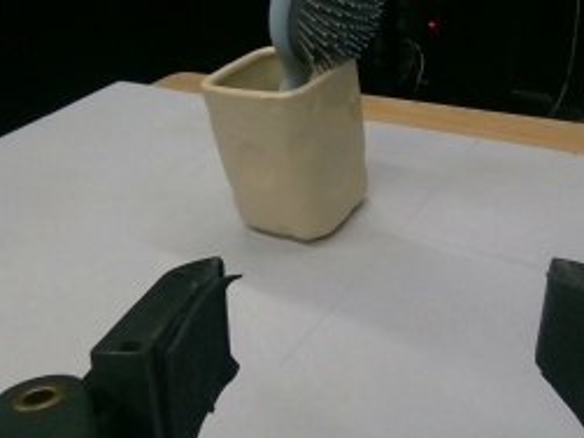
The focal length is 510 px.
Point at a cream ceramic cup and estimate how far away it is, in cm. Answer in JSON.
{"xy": [287, 133], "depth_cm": 29.6}
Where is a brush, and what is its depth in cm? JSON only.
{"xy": [322, 29], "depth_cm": 28.3}
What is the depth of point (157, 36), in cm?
146.1
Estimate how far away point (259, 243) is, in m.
0.363
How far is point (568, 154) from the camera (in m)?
0.407
